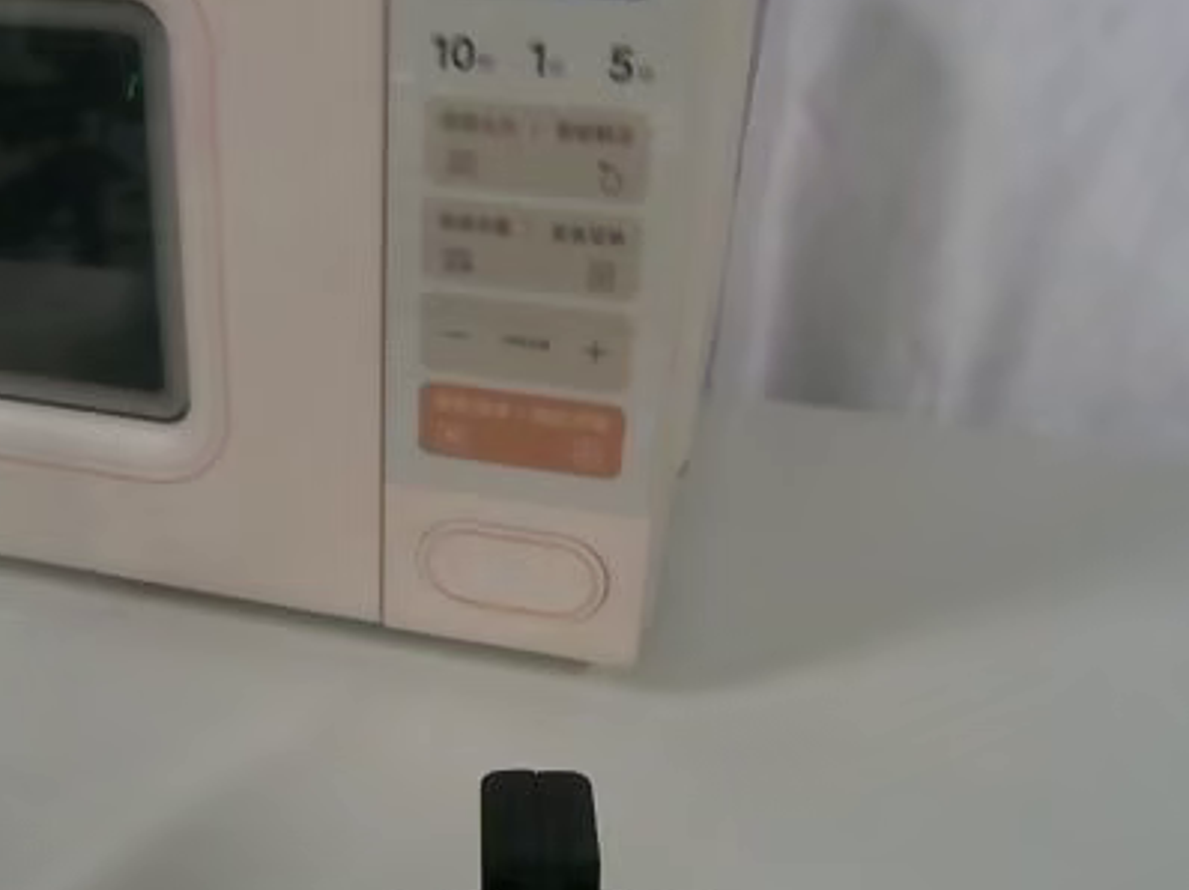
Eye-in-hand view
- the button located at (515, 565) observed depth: 343 millimeters
